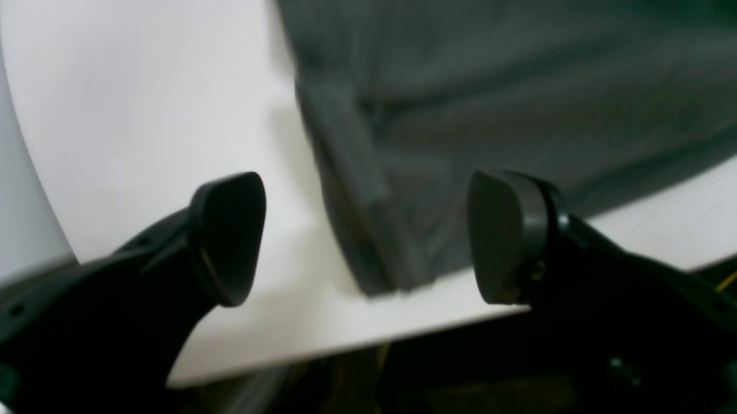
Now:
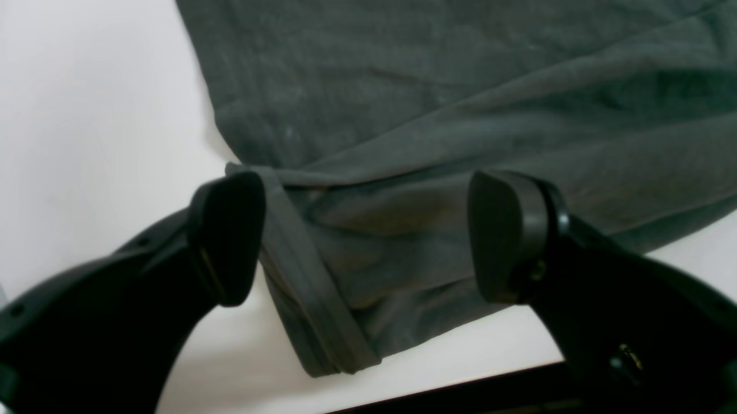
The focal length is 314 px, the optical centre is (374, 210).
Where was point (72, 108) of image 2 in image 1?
[144, 48]
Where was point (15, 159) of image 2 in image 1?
[89, 100]
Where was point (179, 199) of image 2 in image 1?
[244, 133]
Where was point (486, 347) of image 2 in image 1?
hidden
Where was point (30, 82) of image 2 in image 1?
[104, 25]
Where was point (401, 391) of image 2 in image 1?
[451, 314]
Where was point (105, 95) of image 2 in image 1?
[176, 33]
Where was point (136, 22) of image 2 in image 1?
out of view
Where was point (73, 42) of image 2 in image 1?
out of view
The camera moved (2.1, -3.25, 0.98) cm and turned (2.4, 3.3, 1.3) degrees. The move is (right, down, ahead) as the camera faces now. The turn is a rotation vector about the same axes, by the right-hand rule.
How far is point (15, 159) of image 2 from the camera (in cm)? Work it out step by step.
Match in image 1: (89, 100)
Lens distortion: too large to triangulate
Depth by eye ≈ 21.1 cm
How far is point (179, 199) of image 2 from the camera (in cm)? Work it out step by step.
Match in image 1: (244, 133)
Lens distortion: small
With the camera's turn undone = (244, 133) rotated by (-2.4, -3.3, -1.3) degrees = (222, 148)
Shift in y = 148 - 199 = -51 px
Pixels from centre = 148 - 210 = -62 px
Depth = (focal length × move down - pixels from centre × move ahead) / shift = (314 × (-3.25) - (-62) × 0.98) / (-51) = (-1020.5 - (-60.76)) / (-51) = -959.74 / (-51) = 18.8 cm
